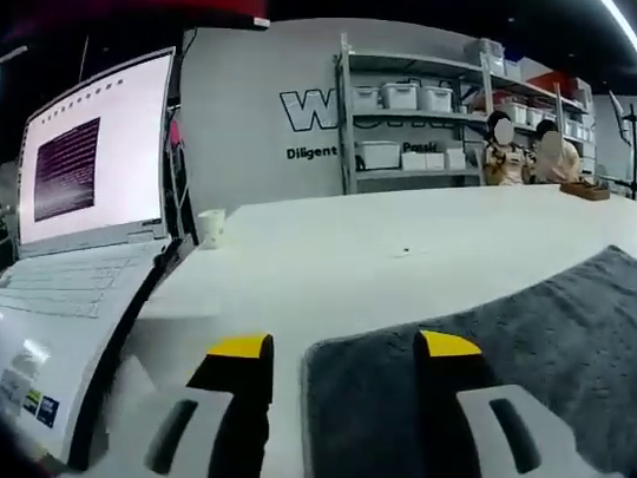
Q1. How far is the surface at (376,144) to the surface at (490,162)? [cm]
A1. The distance is about 109 centimetres.

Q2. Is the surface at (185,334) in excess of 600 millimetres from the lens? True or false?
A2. False.

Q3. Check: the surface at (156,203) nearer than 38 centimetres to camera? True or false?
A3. True.

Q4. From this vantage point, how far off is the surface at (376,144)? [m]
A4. It's 2.21 metres away.

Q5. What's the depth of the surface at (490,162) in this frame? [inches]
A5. Around 57 inches.

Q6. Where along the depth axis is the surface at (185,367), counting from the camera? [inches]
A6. About 10 inches.

